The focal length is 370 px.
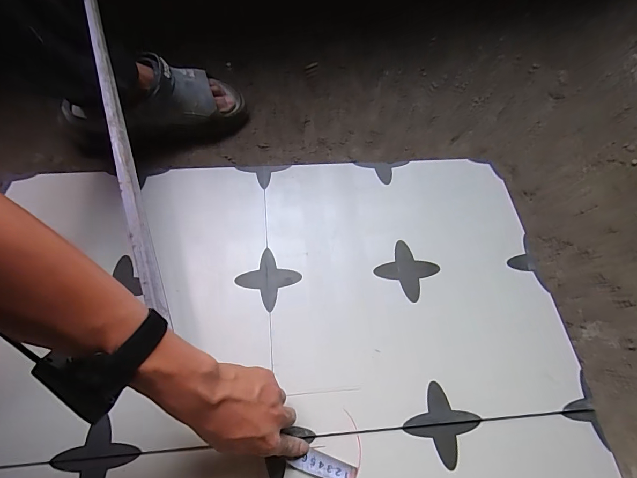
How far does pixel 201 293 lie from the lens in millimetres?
503

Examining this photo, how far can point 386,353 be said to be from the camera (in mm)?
483

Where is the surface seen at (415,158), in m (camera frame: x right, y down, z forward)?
(0.171, -0.142, 0.657)

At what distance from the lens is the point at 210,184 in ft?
1.936

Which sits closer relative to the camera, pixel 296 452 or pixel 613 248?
pixel 296 452

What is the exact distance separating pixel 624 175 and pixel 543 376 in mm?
431

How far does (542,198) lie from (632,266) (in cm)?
16.1

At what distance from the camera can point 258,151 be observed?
64.7 centimetres

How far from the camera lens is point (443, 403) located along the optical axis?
45.7 centimetres

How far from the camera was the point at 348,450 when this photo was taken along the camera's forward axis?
42.6cm

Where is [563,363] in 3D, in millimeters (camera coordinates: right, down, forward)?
(321, 165, 495)

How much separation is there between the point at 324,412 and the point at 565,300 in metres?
0.389

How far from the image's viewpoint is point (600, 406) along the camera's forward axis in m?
0.487

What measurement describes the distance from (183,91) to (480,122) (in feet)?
1.786

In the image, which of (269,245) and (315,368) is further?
(269,245)

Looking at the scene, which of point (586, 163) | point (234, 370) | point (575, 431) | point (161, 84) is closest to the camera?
point (234, 370)

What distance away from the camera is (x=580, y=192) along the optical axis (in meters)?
0.657

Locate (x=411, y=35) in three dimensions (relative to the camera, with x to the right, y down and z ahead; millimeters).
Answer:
(211, -465, 853)

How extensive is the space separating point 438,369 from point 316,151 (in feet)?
1.324

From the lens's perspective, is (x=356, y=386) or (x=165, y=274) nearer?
(x=356, y=386)

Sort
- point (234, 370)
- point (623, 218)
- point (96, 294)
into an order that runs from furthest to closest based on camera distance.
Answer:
point (623, 218) → point (234, 370) → point (96, 294)

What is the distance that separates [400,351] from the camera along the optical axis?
0.486 meters

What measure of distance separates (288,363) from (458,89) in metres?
0.642
